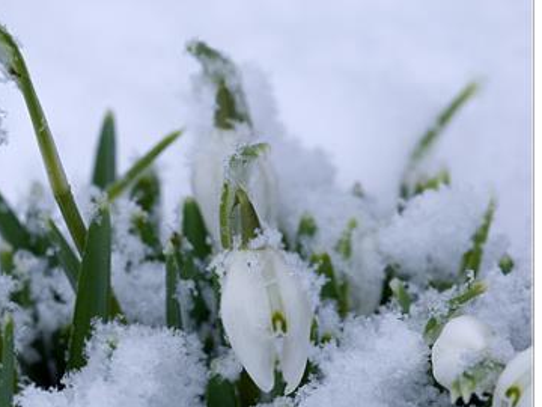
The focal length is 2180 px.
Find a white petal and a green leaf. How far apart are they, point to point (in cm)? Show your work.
White petal: at (249, 317), depth ≈ 32.6 cm
Green leaf: at (92, 287), depth ≈ 35.6 cm
Gap in the image plane ≈ 2.3 cm
Depth gap = 35.6 - 32.6 = 3.0 cm
Total distance = √(gap in the image plane² + depth gap²) = √(2.3² + 3.0²) = 3.8 cm
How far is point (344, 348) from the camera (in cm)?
37.6
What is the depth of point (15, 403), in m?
0.360
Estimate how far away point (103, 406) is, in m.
0.356
